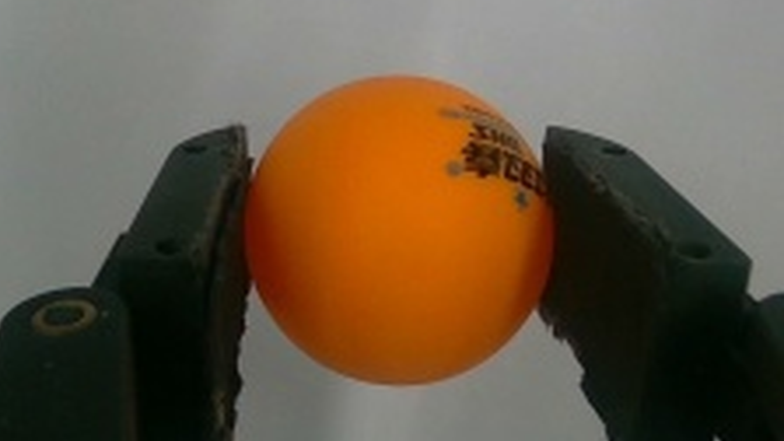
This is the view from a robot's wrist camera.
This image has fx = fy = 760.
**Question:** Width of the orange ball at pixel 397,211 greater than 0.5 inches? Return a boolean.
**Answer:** true

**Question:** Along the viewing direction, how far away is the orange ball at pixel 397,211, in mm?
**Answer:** 75

